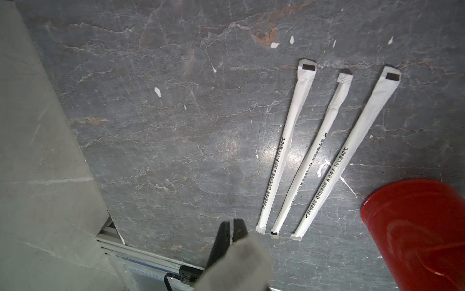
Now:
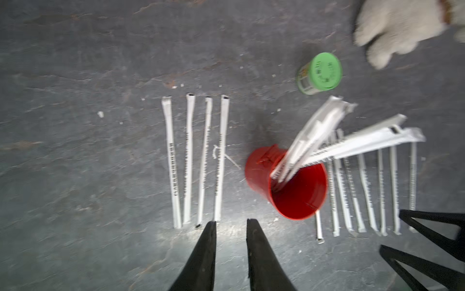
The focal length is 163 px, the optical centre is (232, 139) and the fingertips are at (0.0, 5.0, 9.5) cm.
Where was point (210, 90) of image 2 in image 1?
[356, 54]
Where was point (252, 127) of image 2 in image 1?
[421, 143]
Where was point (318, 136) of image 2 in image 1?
out of view
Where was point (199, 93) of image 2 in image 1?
[327, 62]
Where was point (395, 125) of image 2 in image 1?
out of view
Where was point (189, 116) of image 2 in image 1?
[293, 110]
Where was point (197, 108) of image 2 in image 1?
[313, 94]
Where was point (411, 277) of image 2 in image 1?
out of view
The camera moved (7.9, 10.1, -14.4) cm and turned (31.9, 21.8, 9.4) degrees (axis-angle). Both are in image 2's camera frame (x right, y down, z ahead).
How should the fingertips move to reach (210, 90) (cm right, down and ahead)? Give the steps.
Same point in image 1: (356, 54)
Lens distortion: small
Corrected for the turn = (356, 54) rotated by (-31.9, -21.8, -9.4) degrees = (264, 147)
Parallax in y = 147 - 90 = 57 px
Pixels from centre = 147 - 139 = 8 px
Depth = (focal length × move down - pixels from centre × move ahead) / parallax = (163 × 10.1 - 8 × (-14.4)) / 57 = (1646.3 - (-115.2)) / 57 = 1761.5 / 57 = 30.9 cm
Right of the camera ≈ -4.1 cm
Down from the camera ≈ -8.6 cm
From the fingertips = (right, down, depth) - fingertips = (-4.1, -8.6, 30.9) - (0.0, 5.0, 9.5) = (-4.1, -13.6, 21.4) cm
Between the fingers? no
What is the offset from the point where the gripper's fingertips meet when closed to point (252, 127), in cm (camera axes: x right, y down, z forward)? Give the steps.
Same point in image 1: (421, 143)
Lens distortion: small
Corrected for the turn = (421, 143) rotated by (-31.9, -21.8, -9.4) degrees = (333, 206)
Parallax in x = 333 - 252 = 81 px
Pixels from centre = 333 - 232 = 101 px
Depth = (focal length × move right - pixels from centre × move ahead) / parallax = (163 × 7.9 - 101 × (-14.4)) / 81 = (1287.7 - (-1454.4)) / 81 = 2742.1 / 81 = 33.9 cm
Right of the camera ≈ 4.2 cm
Down from the camera ≈ -2.2 cm
From the fingertips = (right, down, depth) - fingertips = (4.2, -2.2, 33.9) - (0.0, 5.0, 9.5) = (4.2, -7.2, 24.4) cm
Between the fingers? no
